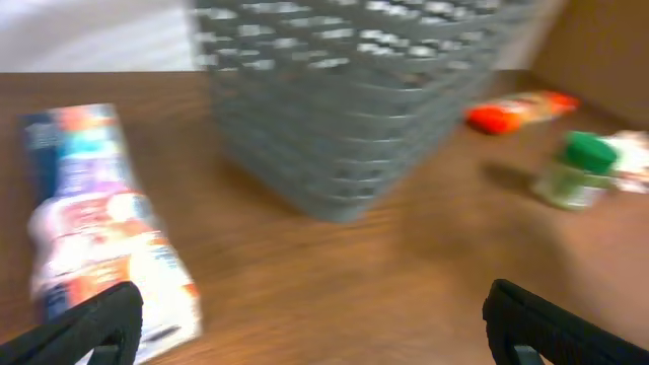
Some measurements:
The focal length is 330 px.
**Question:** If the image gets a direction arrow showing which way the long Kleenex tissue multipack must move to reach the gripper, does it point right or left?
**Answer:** Right

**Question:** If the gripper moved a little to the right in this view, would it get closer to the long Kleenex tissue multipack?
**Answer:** No

